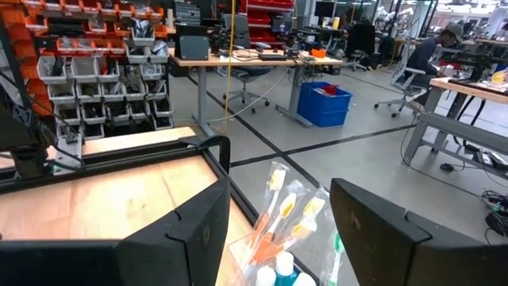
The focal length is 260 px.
Operator: If you read the photo like a line of Hebrew text, does the toothbrush at [334, 271] come after or before the middle?
Robot: before
Operator: Gripper shoves the toothbrush at [334, 271] sideways, camera view: which way does it go, right or left?
Robot: right
